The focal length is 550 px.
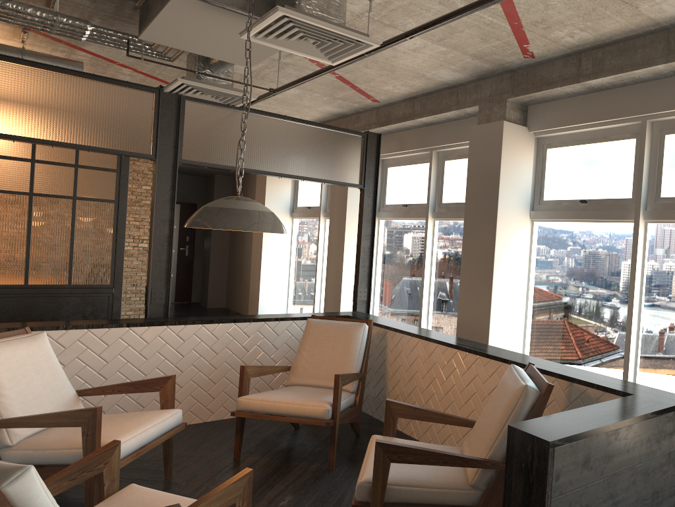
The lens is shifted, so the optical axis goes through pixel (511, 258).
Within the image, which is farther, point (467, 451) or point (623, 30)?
point (623, 30)

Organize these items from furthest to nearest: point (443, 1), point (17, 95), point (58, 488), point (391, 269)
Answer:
point (391, 269), point (17, 95), point (443, 1), point (58, 488)

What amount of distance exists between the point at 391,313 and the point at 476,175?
2635mm

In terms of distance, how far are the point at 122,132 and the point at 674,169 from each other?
4.50 m

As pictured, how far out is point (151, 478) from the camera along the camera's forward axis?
338 centimetres

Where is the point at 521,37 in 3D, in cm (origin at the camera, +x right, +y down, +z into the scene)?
(7, -161, 401)

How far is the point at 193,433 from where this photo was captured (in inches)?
164

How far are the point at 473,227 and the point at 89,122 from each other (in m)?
3.21

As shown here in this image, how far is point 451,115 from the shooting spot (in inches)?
220

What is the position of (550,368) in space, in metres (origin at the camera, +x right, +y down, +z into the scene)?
(0.25, 0.69, 3.43)

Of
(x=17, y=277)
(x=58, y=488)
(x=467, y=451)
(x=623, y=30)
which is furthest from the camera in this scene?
(x=17, y=277)

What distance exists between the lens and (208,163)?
196 inches

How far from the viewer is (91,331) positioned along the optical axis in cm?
388

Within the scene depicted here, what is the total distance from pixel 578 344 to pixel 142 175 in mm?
7797

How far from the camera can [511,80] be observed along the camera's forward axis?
481cm

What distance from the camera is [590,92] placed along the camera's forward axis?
4.48 m

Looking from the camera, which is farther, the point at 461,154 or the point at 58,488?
the point at 461,154

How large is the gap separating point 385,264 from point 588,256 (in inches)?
129

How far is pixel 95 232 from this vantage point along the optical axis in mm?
5317

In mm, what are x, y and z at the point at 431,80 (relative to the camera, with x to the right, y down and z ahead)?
(-765, -1690, 5210)

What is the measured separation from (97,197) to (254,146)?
5.26ft

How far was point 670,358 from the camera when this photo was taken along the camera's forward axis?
13.4ft

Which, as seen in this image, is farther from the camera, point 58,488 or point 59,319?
point 59,319
